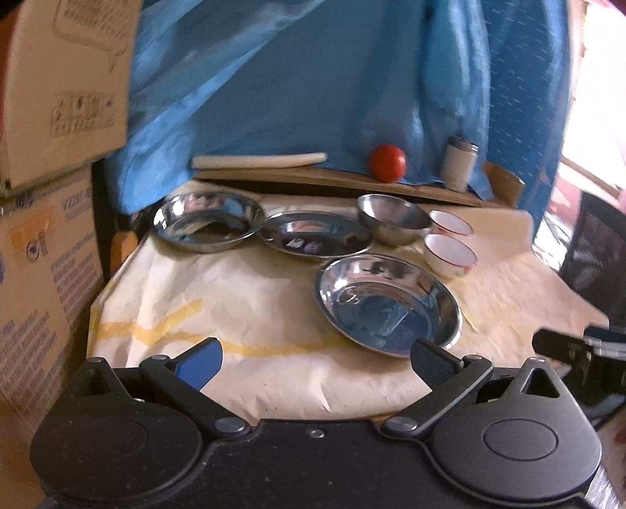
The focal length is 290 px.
Input: How far back from the lens is the spot at (519, 253), in m? Format: JSON
Output: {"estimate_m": 0.525}
Input: How far back from the lens is the spot at (207, 273), in m? Format: JSON
Output: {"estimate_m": 0.319}
Input: How far back from the lens is the spot at (376, 29), in m? Format: JSON
Output: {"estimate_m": 0.371}
Input: How far back from the lens is the spot at (331, 350), in m? Format: JSON
Output: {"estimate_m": 0.265}
Input: How far back from the lens is the spot at (256, 267), in m? Format: JSON
Output: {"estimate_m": 0.347}
Input: How far back from the lens is the spot at (319, 39), in m? Format: JSON
Output: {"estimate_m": 0.379}
Input: does the spot at (544, 435) exceed 0.09 metres in distance from the camera
Format: JSON
Output: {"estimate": false}
